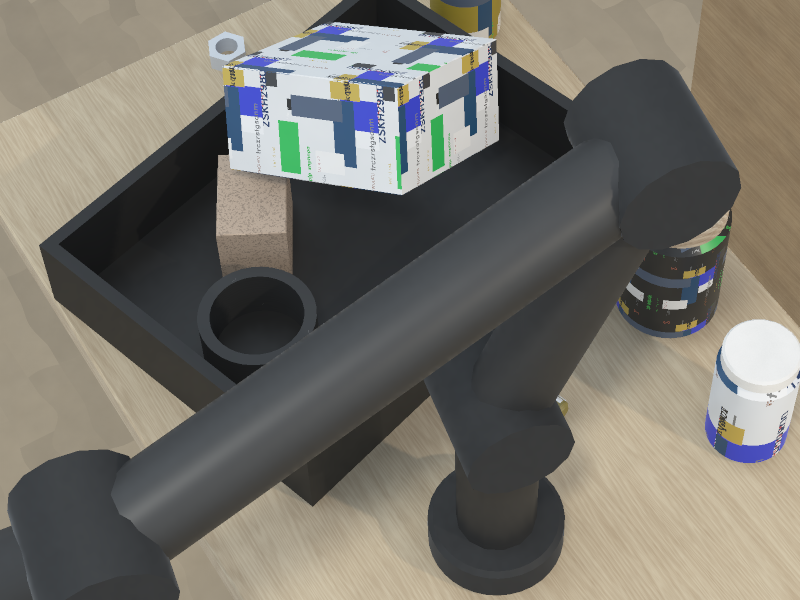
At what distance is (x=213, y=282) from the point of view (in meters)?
1.691

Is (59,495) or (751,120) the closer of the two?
(59,495)

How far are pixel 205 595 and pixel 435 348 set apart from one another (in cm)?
141.7

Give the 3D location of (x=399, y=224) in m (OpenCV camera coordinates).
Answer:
(0.000, -0.064, 1.721)

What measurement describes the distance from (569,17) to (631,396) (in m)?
1.537

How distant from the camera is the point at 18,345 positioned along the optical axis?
274.7cm

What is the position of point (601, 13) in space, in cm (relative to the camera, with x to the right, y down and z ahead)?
(30.6, -43.6, 306.9)

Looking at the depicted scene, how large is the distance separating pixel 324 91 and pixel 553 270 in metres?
0.432

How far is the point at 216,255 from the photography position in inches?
67.22

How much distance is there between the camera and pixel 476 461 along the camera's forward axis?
1355mm

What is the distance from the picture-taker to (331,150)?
1583 mm

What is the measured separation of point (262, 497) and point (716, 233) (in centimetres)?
40.6

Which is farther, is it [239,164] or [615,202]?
[239,164]

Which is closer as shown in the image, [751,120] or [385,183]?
[385,183]

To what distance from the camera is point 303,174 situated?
160.5 cm

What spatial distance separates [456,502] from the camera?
1.500 m

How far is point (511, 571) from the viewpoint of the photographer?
149.2 centimetres

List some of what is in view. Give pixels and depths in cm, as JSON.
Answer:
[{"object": "box", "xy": [362, 106], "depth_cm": 155.3}]
